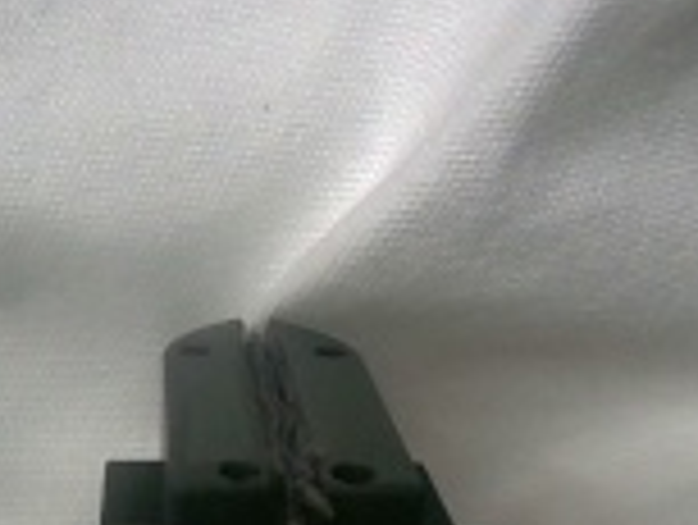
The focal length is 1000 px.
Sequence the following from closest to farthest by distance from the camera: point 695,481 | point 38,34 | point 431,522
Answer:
point 431,522 → point 38,34 → point 695,481

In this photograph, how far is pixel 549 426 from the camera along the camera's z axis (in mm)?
162

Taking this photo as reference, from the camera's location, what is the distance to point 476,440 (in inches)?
6.23

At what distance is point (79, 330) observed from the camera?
0.440 feet

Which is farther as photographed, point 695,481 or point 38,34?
point 695,481

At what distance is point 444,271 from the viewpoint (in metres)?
0.130

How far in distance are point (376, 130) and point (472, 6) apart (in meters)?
0.018

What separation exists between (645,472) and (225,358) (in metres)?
0.085

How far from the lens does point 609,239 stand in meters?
0.135

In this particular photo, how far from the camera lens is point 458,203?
124 millimetres

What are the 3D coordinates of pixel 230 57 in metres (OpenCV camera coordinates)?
(-0.015, -0.025, 0.124)

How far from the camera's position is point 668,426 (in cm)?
16.7

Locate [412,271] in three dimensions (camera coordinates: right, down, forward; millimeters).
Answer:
(7, 1, 129)

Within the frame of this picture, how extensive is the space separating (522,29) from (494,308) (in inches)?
1.46

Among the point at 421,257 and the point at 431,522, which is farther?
the point at 421,257

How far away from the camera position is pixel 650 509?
6.53 inches

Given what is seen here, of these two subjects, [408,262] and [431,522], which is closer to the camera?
[431,522]

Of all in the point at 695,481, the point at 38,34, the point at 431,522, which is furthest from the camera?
the point at 695,481

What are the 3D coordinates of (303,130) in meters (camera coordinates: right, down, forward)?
(-0.006, -0.016, 0.128)

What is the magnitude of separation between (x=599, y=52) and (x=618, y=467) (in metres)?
0.075

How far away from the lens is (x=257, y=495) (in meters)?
0.080

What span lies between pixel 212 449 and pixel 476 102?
56 millimetres

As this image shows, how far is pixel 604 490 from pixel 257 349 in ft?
0.235
